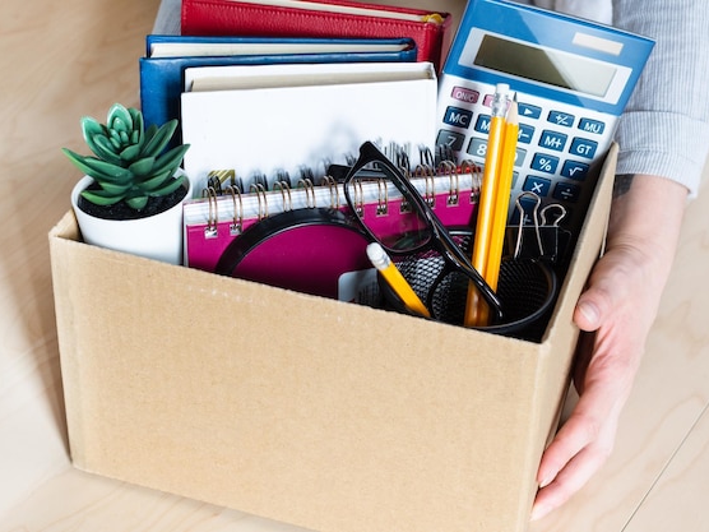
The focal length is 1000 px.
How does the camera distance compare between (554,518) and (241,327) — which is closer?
(241,327)

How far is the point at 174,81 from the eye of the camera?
670 mm

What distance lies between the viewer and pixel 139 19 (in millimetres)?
1097

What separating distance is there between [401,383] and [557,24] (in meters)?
0.29

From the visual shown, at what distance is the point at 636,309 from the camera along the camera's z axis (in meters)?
0.75

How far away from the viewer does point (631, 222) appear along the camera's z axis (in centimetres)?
81

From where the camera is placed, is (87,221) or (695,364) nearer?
(87,221)

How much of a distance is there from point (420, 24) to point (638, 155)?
25 centimetres

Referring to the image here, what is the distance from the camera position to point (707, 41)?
0.92m

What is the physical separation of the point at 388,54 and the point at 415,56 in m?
0.02

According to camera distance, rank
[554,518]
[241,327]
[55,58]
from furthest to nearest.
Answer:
[55,58]
[554,518]
[241,327]

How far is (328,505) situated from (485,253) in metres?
0.19

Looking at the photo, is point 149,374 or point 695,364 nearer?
point 149,374

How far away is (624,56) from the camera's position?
699mm

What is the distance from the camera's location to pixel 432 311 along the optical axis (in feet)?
2.15

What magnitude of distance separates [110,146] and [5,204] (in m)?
0.28

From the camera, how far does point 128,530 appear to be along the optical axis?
0.63 meters

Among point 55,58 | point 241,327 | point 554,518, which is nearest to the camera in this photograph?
point 241,327

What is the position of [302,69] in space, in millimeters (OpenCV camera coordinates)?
(-35, -133, 677)

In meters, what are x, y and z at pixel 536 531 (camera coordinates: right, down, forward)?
(0.12, 0.18, 0.67)

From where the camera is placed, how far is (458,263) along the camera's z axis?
0.63m

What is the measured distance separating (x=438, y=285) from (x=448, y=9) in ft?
1.87

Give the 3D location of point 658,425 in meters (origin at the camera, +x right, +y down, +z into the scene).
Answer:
(0.22, 0.12, 0.74)
